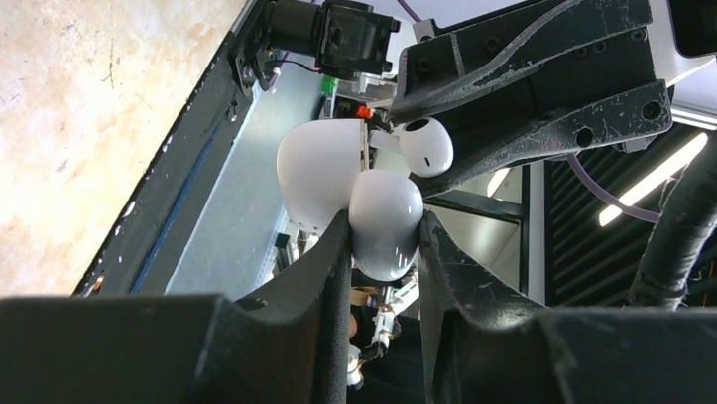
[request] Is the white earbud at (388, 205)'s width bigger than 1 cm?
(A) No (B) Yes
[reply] B
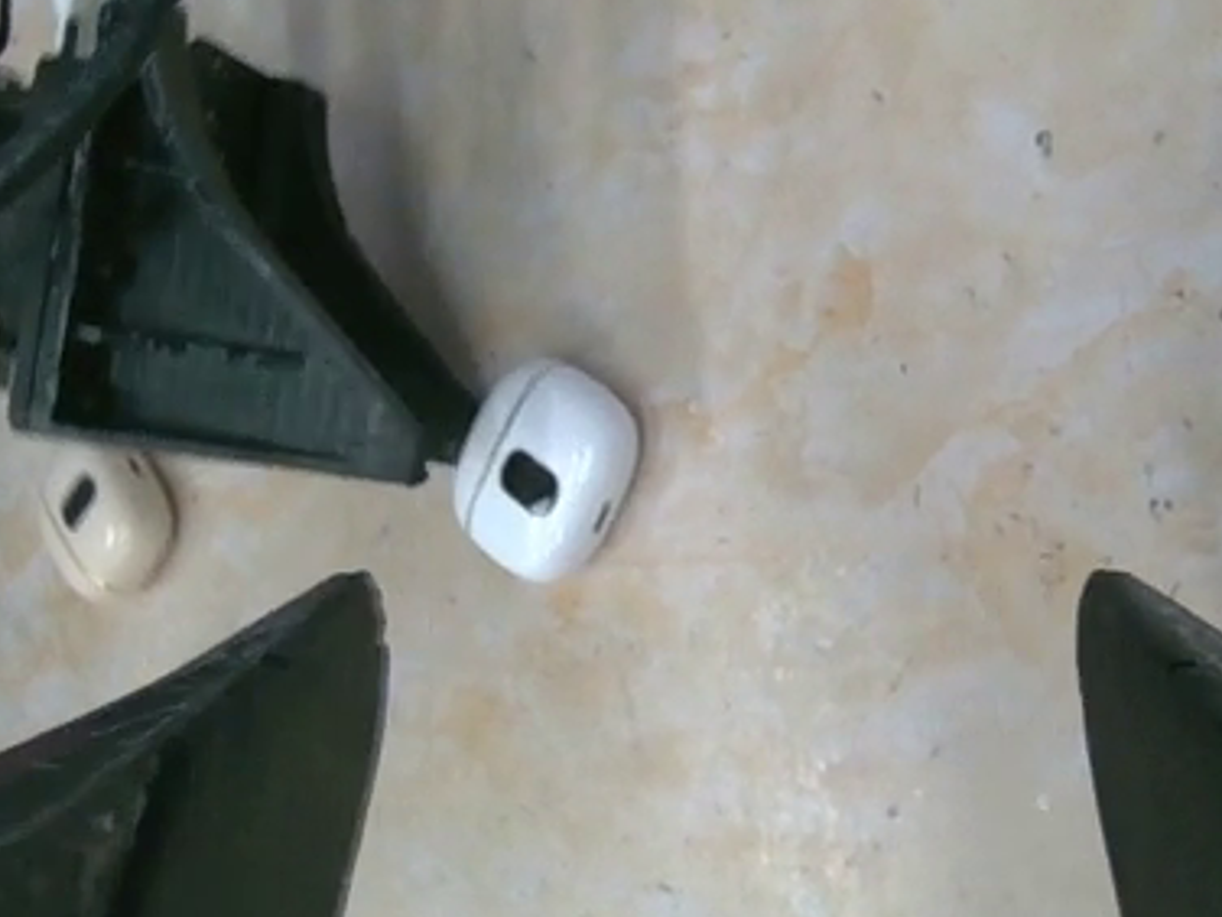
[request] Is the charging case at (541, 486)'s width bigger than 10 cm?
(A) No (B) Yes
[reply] A
